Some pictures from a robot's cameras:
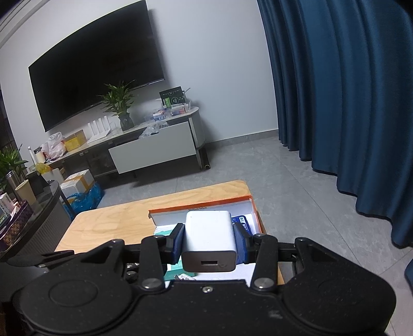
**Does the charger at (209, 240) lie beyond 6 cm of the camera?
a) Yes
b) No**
a) Yes

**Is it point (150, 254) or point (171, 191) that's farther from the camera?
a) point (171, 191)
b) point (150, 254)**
a) point (171, 191)

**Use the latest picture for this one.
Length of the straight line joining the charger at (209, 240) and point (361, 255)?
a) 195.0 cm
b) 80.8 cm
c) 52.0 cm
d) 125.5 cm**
b) 80.8 cm

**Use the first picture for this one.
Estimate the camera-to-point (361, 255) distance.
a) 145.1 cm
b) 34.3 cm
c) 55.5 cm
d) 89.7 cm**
c) 55.5 cm

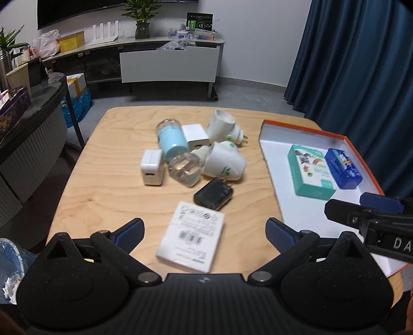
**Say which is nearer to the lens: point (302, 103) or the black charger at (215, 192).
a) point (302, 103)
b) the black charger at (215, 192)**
b) the black charger at (215, 192)

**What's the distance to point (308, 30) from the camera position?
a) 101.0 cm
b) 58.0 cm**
a) 101.0 cm

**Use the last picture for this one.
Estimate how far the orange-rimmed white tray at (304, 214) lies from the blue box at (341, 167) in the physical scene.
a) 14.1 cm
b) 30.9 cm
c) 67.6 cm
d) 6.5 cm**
a) 14.1 cm

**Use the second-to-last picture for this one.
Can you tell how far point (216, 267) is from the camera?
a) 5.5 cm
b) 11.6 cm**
b) 11.6 cm

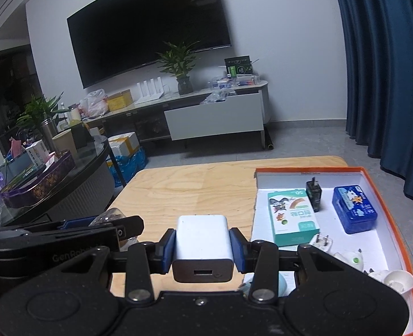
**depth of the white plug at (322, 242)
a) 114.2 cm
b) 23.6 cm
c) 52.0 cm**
b) 23.6 cm

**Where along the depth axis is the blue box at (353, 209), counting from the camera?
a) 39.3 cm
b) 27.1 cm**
b) 27.1 cm

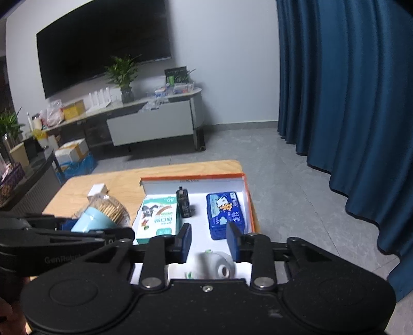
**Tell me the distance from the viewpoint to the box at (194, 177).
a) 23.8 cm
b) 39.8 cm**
b) 39.8 cm

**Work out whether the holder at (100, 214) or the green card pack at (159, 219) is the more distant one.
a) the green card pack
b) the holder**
a) the green card pack

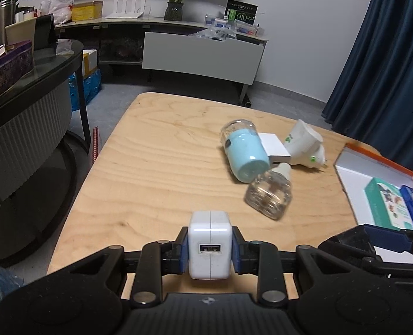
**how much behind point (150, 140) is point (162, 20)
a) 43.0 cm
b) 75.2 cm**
b) 75.2 cm

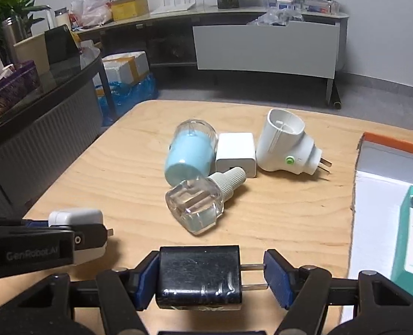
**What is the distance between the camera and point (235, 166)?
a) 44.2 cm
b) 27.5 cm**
b) 27.5 cm

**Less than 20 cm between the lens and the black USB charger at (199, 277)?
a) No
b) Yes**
b) Yes

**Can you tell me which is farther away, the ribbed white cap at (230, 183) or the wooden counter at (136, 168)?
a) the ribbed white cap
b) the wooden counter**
b) the wooden counter

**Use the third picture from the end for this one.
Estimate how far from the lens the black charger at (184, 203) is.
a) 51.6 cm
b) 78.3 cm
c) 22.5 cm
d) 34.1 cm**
d) 34.1 cm

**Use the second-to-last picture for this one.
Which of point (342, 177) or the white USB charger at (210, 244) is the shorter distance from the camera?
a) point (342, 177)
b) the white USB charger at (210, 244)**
b) the white USB charger at (210, 244)

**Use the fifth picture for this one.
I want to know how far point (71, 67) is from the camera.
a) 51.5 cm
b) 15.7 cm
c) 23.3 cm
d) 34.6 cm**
d) 34.6 cm

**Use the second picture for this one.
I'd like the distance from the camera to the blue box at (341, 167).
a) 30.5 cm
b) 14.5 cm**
a) 30.5 cm

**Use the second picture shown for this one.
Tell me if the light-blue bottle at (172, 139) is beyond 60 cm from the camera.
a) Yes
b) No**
b) No

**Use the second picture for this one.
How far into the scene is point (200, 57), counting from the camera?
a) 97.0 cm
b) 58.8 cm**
a) 97.0 cm

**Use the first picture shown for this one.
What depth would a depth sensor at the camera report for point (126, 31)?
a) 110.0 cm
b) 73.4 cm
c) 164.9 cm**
a) 110.0 cm

